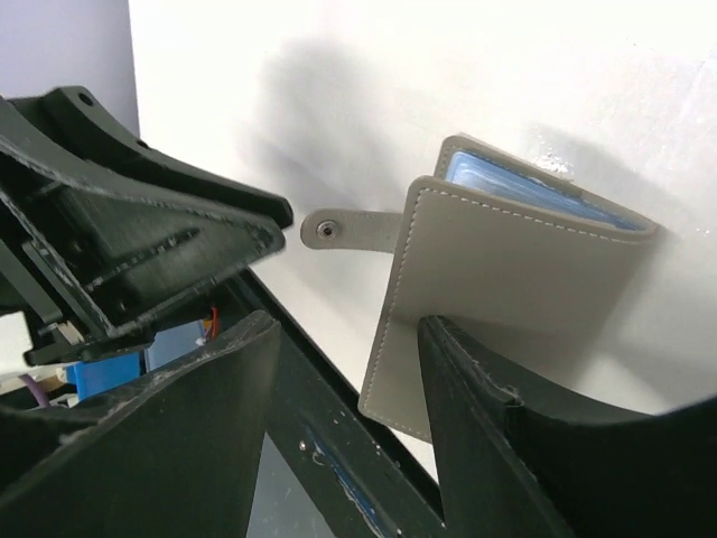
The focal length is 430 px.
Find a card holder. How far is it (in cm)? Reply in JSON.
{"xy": [511, 252], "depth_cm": 12.5}
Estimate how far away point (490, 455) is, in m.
0.076
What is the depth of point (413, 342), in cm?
14.3
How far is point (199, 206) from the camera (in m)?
0.169
